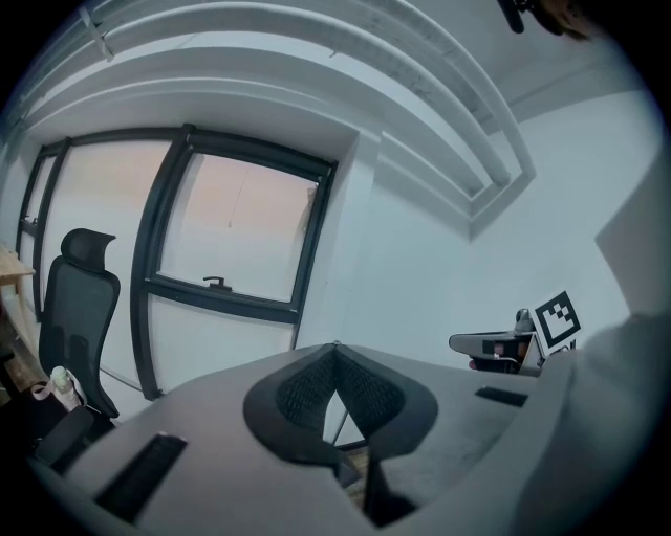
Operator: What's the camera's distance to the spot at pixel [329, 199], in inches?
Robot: Roughly 31.0 inches.
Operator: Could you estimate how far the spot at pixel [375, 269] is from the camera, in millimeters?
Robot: Looks like 684 millimeters.
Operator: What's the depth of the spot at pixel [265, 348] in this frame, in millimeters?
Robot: The spot at pixel [265, 348] sits about 812 millimeters away.
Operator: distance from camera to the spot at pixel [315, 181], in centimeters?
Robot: It's 83.8 centimeters away.
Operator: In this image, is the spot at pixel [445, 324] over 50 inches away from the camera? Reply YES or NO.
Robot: NO.
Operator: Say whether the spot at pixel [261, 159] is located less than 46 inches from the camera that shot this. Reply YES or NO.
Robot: YES.
